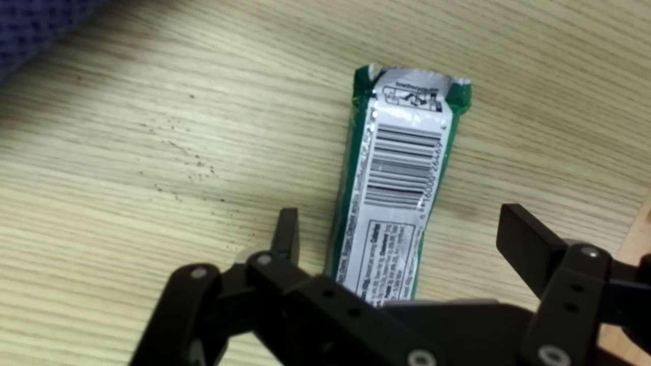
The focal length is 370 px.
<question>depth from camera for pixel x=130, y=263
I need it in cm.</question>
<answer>17</answer>
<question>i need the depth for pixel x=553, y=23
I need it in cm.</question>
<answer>16</answer>
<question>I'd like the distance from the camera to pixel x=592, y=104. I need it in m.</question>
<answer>0.17</answer>
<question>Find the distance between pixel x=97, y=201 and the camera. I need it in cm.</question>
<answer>16</answer>
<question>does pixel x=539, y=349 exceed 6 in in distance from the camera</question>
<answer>Nope</answer>
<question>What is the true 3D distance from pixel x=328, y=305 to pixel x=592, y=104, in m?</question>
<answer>0.16</answer>
